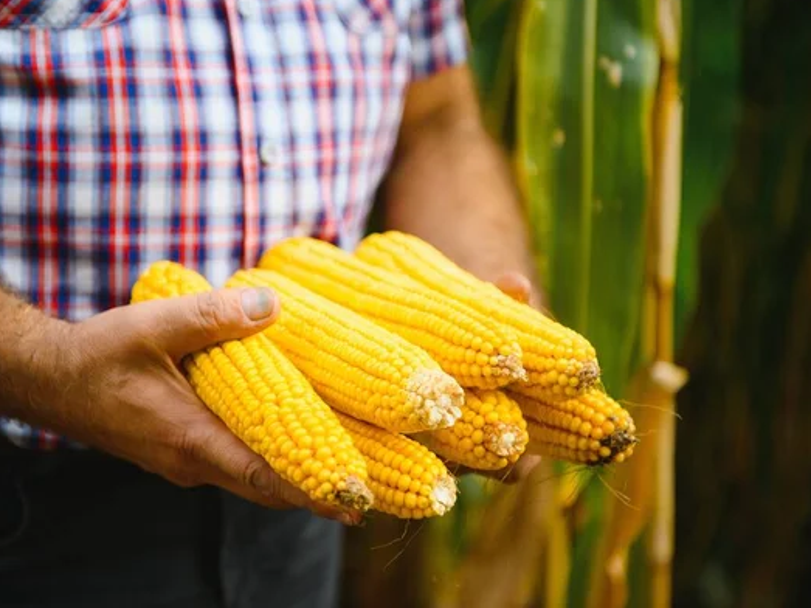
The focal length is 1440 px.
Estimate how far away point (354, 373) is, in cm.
84.1
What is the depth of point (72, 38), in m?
0.986
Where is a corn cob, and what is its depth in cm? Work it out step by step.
Position in the image: (403, 309)
Opposite edges: (276, 244), (521, 371)
Span in pixels = sqrt((521 - 276)^2 + (371 - 244)^2) = 276 px
Real span ≈ 17.0 cm
Distance = focal length * real span / span in pixels = 1440 * 17.0 / 276 = 88.7 cm
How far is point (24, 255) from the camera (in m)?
1.015
